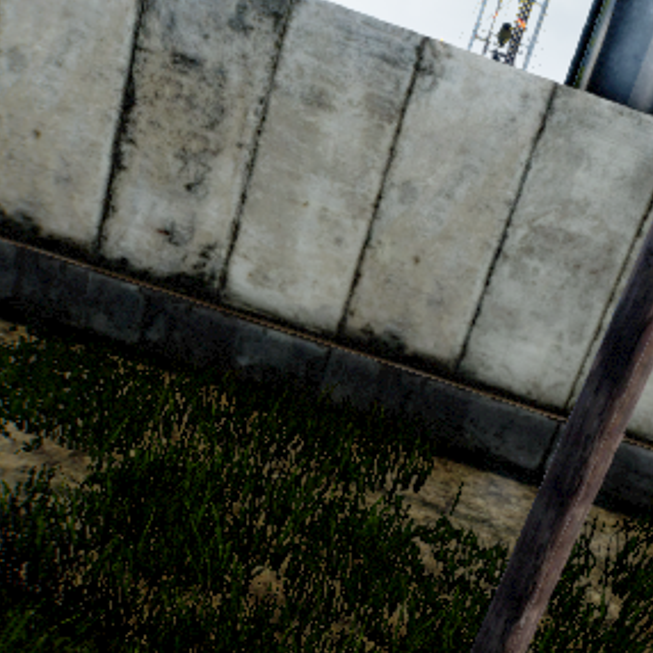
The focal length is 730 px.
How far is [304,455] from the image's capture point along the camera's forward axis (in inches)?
234

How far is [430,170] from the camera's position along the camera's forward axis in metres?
6.74

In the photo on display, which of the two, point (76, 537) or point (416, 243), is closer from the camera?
point (76, 537)

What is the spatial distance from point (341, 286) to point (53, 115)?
3.04 m

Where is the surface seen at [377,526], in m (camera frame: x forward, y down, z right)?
(5.38, 1.49, 0.40)

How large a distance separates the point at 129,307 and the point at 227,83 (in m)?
2.37

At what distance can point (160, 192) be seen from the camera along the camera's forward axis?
726 cm

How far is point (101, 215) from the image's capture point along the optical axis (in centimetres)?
743

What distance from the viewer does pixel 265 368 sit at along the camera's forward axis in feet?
24.7

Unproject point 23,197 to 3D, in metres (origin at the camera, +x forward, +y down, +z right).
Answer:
(7.52, -1.21, -2.81)

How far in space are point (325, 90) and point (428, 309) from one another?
222cm

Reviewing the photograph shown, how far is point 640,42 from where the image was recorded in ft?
71.7

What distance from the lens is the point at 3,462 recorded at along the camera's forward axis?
562 centimetres

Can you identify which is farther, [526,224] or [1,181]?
[1,181]

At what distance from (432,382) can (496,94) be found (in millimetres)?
2787

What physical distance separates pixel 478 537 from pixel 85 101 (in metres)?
5.30

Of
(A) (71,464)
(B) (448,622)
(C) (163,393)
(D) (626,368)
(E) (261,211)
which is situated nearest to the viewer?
(D) (626,368)

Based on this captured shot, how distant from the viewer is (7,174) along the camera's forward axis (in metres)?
7.48

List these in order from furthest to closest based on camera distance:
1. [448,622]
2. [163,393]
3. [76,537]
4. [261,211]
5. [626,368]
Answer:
[261,211] > [163,393] > [76,537] > [448,622] > [626,368]

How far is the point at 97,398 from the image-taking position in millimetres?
6667

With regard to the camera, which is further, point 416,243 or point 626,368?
point 416,243

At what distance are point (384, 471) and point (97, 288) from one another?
338 cm

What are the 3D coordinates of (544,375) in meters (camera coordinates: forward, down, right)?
(7.06, 0.49, 2.19)
